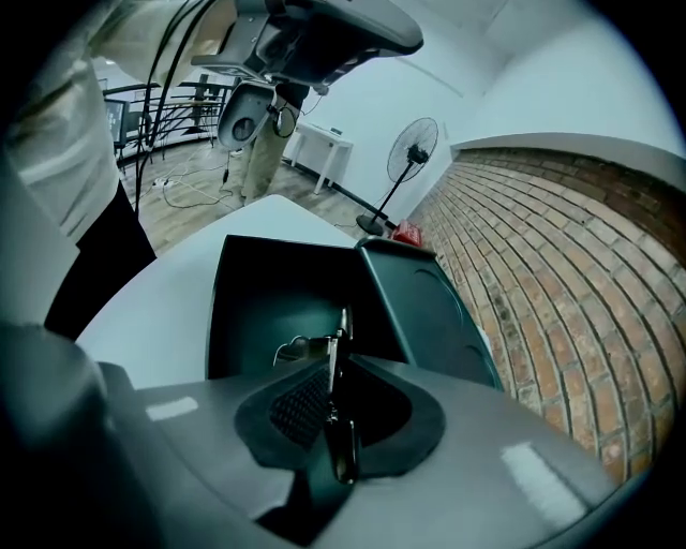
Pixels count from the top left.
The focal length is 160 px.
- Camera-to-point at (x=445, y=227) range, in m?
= 1.10
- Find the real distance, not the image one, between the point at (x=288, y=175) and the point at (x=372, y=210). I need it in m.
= 1.40
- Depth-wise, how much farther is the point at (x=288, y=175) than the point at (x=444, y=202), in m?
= 0.78
